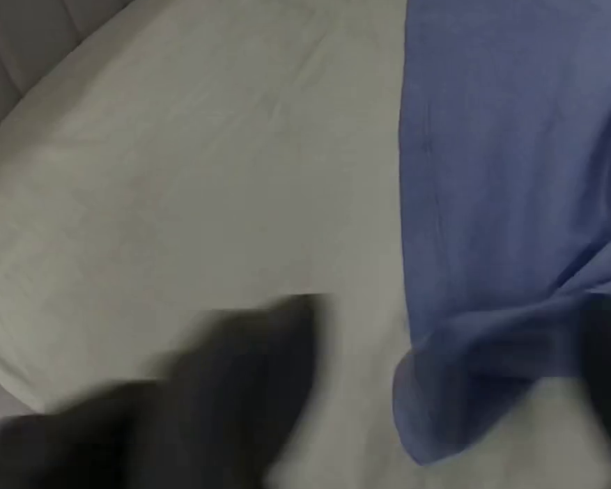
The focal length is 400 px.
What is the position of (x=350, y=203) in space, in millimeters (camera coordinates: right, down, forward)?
(25, -22, 220)

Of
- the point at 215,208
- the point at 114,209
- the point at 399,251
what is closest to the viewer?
the point at 399,251

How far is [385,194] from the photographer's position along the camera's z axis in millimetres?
215

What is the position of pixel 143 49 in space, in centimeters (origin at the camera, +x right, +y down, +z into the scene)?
(-23.2, -23.3, 47.2)

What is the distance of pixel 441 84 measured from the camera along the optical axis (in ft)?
0.789

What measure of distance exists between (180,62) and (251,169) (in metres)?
0.228

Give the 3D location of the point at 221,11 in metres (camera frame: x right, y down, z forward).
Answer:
(-0.132, -0.293, 0.469)

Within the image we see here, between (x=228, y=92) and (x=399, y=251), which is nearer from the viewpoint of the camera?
(x=399, y=251)

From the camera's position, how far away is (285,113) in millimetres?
286

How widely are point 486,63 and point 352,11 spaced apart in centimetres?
18.6

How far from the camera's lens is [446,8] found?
0.965ft

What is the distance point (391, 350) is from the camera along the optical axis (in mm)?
166

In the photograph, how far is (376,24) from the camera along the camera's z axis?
1.068ft

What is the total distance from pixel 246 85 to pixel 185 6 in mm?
333

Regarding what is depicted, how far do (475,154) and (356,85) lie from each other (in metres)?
0.124

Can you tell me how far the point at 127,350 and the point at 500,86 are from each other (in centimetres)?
28.0

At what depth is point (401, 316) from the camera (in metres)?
0.173

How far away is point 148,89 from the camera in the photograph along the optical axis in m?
0.387

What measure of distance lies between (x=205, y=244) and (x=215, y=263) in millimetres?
17

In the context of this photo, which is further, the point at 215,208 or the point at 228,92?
the point at 228,92

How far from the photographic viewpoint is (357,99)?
0.883ft

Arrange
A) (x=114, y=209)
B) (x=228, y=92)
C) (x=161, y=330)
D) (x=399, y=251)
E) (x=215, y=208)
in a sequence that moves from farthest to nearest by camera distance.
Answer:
(x=228, y=92) > (x=114, y=209) > (x=215, y=208) > (x=161, y=330) > (x=399, y=251)
